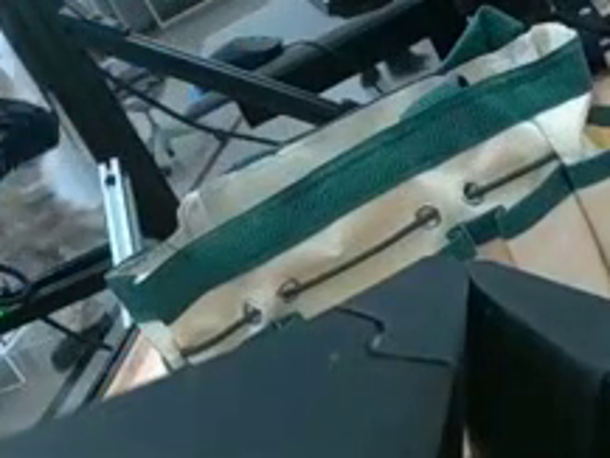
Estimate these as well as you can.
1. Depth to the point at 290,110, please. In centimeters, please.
77.0 cm
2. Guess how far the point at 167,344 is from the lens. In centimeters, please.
33.4 cm
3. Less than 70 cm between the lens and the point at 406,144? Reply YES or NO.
YES
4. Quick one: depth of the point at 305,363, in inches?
2.8 in
